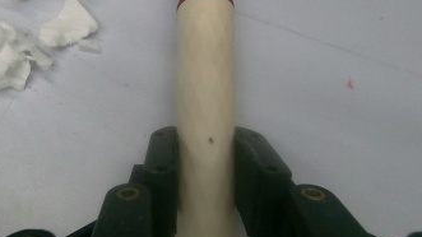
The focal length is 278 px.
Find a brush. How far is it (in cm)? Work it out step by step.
Location: (206, 117)
Edges: (180, 144), (232, 144)
Apparent size = 232 - 180 = 52 px
Actual size ≈ 1.7 cm
Depth = focal length * actual size / apparent size = 278 * 1.7 / 52 = 9.1 cm
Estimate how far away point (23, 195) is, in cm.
11.1
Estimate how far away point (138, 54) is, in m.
0.129
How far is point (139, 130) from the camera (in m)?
0.119
